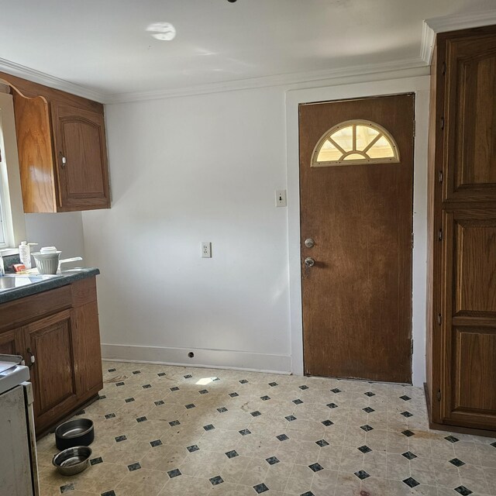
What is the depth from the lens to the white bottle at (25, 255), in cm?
302.9
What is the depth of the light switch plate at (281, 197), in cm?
324.0
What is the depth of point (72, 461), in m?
2.29
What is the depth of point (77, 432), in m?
2.47
